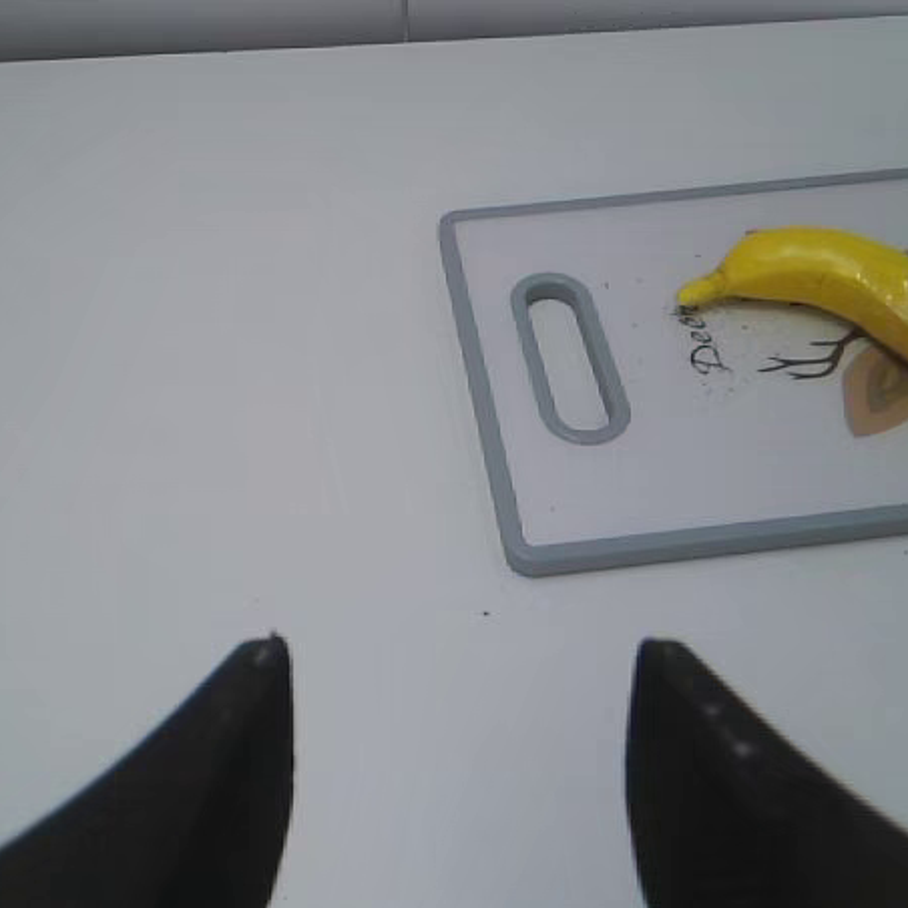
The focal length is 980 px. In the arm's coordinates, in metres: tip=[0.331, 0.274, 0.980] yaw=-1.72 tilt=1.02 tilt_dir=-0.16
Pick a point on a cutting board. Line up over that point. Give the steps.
Cutting board: at (738, 426)
Going straight down, the gripper lands: below the picture
Offset right in the picture ~ 0.130 m
Offset up in the picture ~ 0.230 m
Picture right, in the arm's axes = (cos(yaw), sin(yaw)) = (cos(-1.72), sin(-1.72)) = (-0.149, -0.989)
Picture up, in the arm's axes = (-sin(yaw), cos(yaw)) = (0.989, -0.149)
Move = offset right * picture right + offset up * picture up = 0.130 * (-0.149, -0.989) + 0.230 * (0.989, -0.149) = (0.208, -0.163) m
Goal = tip + move = (0.331, 0.274) + (0.208, -0.163) = (0.539, 0.111) m
Distance to move = sqrt(0.208**2 + (-0.163)**2) = 0.264 m
Lined up before moving (within 0.02 m)? 0.264 >= 0.02, so no
